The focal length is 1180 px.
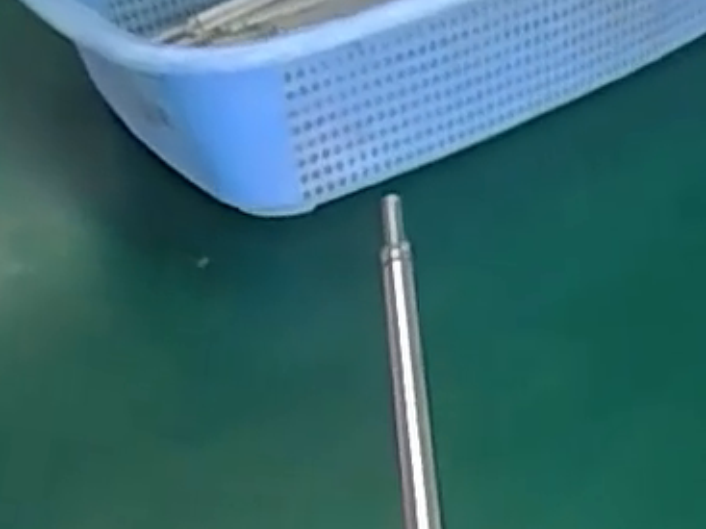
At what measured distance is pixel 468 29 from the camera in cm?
46.3

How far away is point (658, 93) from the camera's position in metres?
0.549

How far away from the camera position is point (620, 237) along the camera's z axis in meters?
0.481

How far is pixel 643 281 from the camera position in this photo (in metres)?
0.450

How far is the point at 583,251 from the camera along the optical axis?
0.475 m

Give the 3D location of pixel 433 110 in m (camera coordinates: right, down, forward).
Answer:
(0.032, -0.062, 0.483)

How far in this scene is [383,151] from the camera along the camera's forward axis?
482mm

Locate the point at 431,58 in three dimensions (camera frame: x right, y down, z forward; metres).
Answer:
(0.030, -0.080, 0.464)

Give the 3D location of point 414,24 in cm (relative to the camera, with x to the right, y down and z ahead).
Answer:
(2.2, -8.9, 44.3)

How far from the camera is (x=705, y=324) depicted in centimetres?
41.6

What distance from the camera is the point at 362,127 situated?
467 millimetres

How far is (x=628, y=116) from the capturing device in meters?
0.540
